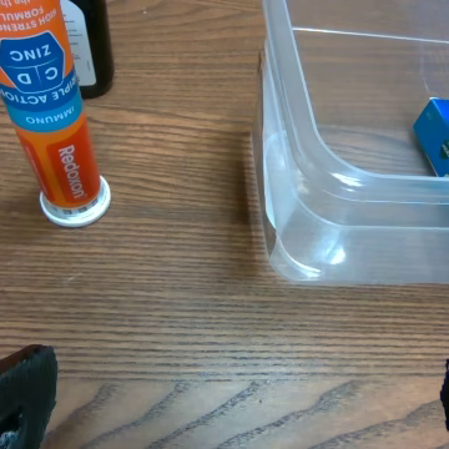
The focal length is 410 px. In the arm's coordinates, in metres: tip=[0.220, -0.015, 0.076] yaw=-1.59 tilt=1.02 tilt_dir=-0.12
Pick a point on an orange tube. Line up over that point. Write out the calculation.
Orange tube: pixel (18, 29)
Spot straight below the gripper: (210, 416)
Offset right in the picture ≈ -0.072 m
Offset up in the picture ≈ 0.089 m
Picture right, in the arm's axes = (cos(yaw), sin(yaw)) = (cos(-1.59), sin(-1.59)) = (-0.019, -1.000)
Picture up, in the arm's axes = (-sin(yaw), cos(yaw)) = (1.000, -0.019)
Move = offset right * picture right + offset up * picture up = -0.072 * (-0.019, -1.000) + 0.089 * (1.000, -0.019) = (0.090, 0.070) m
Goal = tip + move = (0.220, -0.015) + (0.090, 0.070) = (0.310, 0.055) m
Length of the move = sqrt(0.090^2 + 0.070^2) = 0.114 m
Lined up to begin with (within 0.02 m)? 0.114 >= 0.02, so no
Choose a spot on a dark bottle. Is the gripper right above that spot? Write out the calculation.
Dark bottle: pixel (99, 49)
Spot straight below the gripper: (210, 416)
Offset right in the picture ≈ -0.076 m
Offset up in the picture ≈ 0.181 m
Picture right, in the arm's axes = (cos(yaw), sin(yaw)) = (cos(-1.59), sin(-1.59)) = (-0.019, -1.000)
Picture up, in the arm's axes = (-sin(yaw), cos(yaw)) = (1.000, -0.019)
Move = offset right * picture right + offset up * picture up = -0.076 * (-0.019, -1.000) + 0.181 * (1.000, -0.019) = (0.182, 0.073) m
Goal = tip + move = (0.220, -0.015) + (0.182, 0.073) = (0.402, 0.058) m
Length of the move = sqrt(0.182^2 + 0.073^2) = 0.196 m
Lined up (within 0.02 m)? 0.196 >= 0.02, so no
